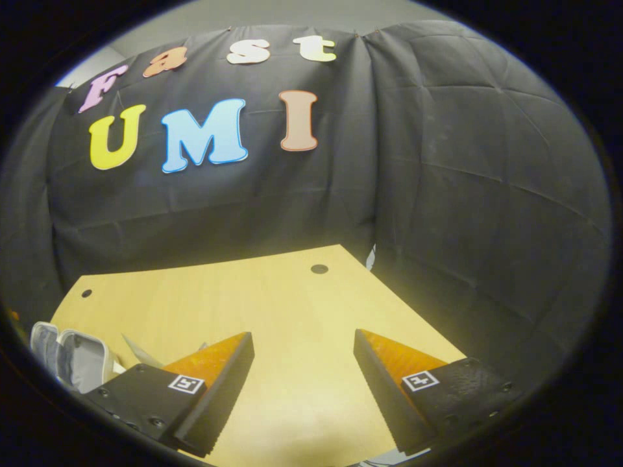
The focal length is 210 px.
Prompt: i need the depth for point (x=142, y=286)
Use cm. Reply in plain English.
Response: In camera coordinates, point (x=142, y=286) has a depth of 45.2 centimetres.

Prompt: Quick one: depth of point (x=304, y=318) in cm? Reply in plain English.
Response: The distance between the lens and point (x=304, y=318) is 42.5 centimetres.

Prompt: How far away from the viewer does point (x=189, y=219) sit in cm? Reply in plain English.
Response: The camera sees point (x=189, y=219) at a depth of 71.4 centimetres.

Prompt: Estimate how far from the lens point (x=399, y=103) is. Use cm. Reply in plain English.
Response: Along the camera's viewing axis, point (x=399, y=103) is 59.3 centimetres out.

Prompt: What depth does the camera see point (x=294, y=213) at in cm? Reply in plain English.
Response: In this image, the depth of point (x=294, y=213) is roughly 82.3 centimetres.

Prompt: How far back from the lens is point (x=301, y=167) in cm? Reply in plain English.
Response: Point (x=301, y=167) appears at a camera distance of 77.8 centimetres.

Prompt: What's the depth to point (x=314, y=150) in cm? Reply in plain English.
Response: Measured from the camera, point (x=314, y=150) is 77.2 centimetres away.

